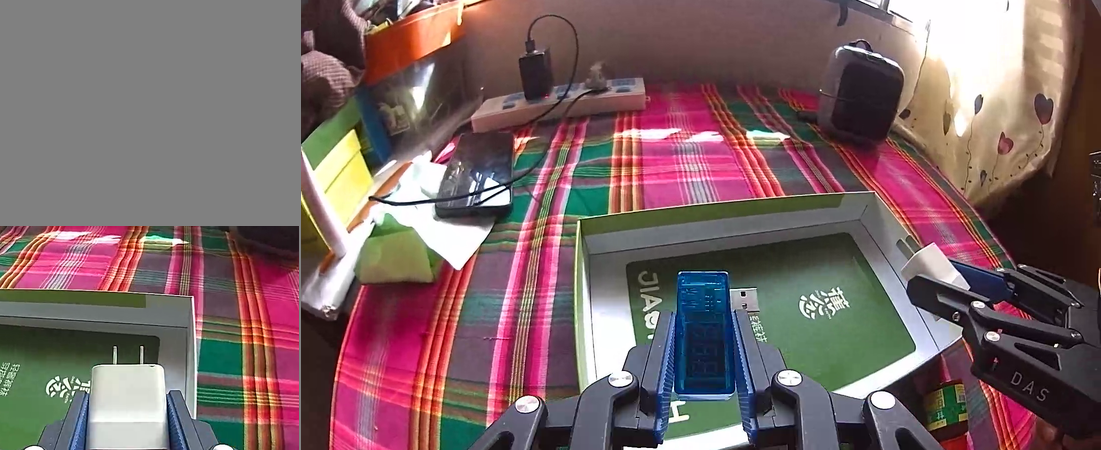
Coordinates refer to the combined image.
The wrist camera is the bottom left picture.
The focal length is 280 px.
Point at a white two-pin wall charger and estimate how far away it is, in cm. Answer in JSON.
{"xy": [126, 411], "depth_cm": 10.9}
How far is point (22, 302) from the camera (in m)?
0.24
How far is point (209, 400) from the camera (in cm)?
19.0
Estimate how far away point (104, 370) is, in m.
0.12
